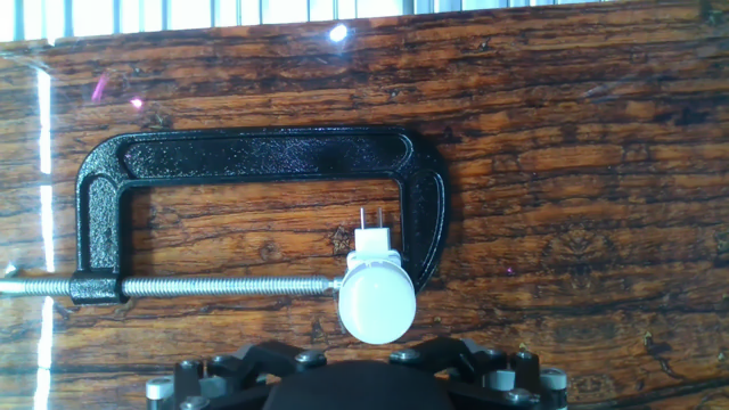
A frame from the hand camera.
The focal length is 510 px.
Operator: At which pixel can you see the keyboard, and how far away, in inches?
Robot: Not in view.
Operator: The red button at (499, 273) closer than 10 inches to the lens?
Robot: Red button not visible.
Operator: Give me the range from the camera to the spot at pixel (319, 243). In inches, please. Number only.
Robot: 16.6
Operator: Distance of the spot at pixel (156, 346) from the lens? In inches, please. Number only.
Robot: 16.5
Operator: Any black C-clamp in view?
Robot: Yep.
